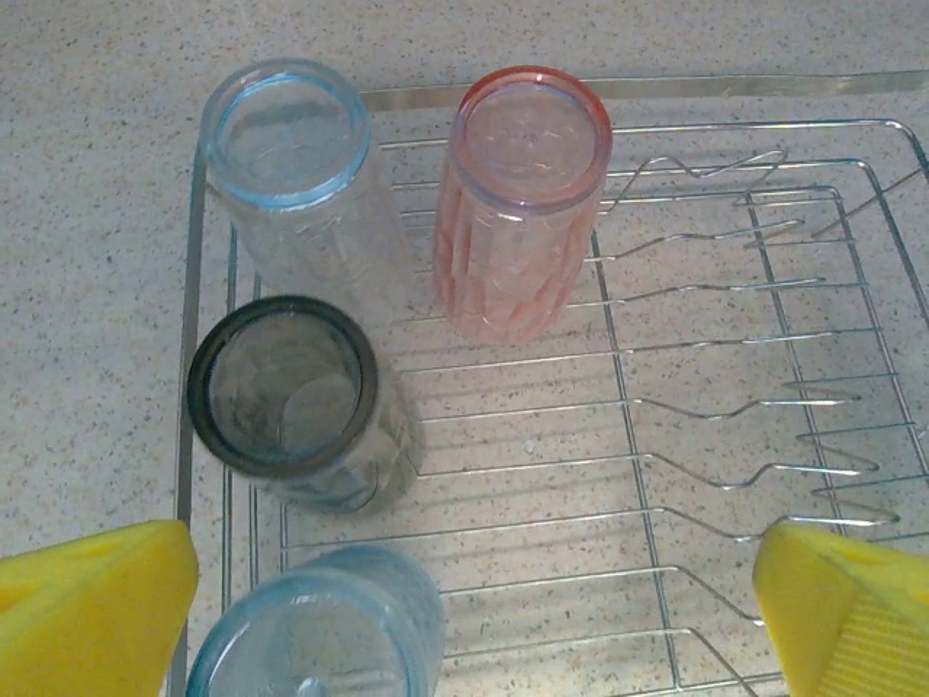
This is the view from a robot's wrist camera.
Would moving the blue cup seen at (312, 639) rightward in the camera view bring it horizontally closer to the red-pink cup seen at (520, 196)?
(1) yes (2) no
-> 1
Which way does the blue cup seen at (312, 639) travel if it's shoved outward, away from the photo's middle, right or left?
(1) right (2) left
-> 2
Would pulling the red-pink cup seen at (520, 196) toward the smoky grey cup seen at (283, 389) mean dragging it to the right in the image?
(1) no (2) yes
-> 1
